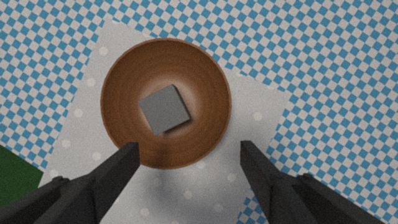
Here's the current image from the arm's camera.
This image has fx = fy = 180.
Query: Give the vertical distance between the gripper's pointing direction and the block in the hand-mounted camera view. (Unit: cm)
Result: Up: 2.8 cm
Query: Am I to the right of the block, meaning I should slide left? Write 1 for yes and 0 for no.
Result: 1
